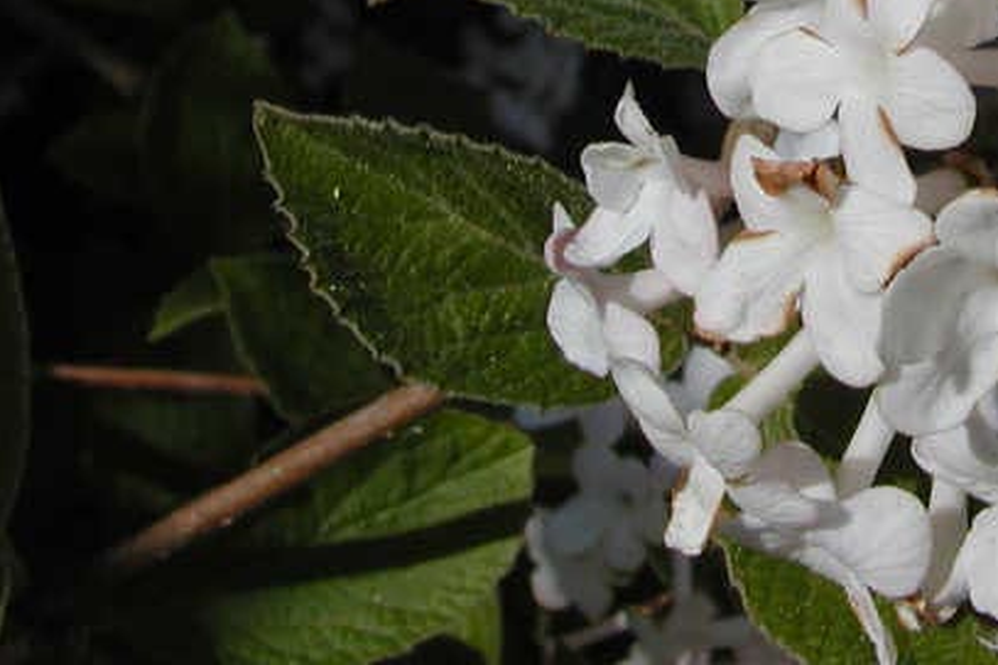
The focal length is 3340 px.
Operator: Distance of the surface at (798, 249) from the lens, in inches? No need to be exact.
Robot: 9 in
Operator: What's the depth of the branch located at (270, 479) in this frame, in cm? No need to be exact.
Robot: 27 cm
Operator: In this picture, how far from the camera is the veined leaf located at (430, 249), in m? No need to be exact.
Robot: 0.25 m
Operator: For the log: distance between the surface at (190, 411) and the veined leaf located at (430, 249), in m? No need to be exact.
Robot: 0.10 m
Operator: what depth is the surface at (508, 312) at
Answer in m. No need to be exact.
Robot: 0.26 m
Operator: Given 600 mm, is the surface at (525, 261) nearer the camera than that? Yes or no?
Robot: Yes
